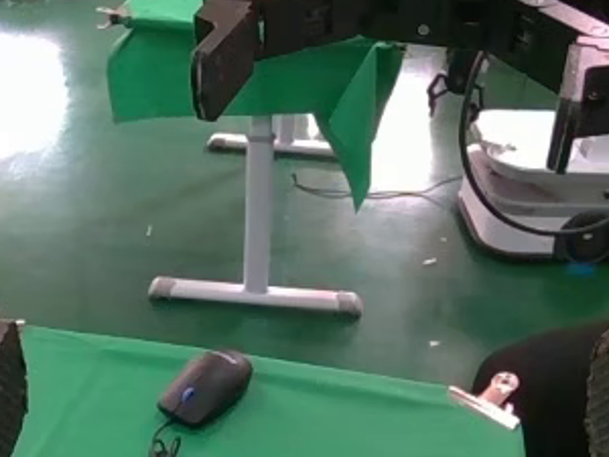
<question>Between the mouse at (204, 386) and pixel (311, 214), what's closest to the camera?</question>
<answer>The mouse at (204, 386)</answer>
<question>So how far away from us is pixel (333, 393) in this picture?</question>
<answer>0.91 m</answer>
<question>Which one is farther, camera-wise: pixel (224, 287) or pixel (413, 433)?</question>
<answer>Pixel (224, 287)</answer>
<question>How far does the camera sit from pixel (463, 305)?</question>
<answer>2.46 m</answer>
<question>closer to camera: pixel (201, 244) or pixel (465, 417)?</question>
<answer>Pixel (465, 417)</answer>
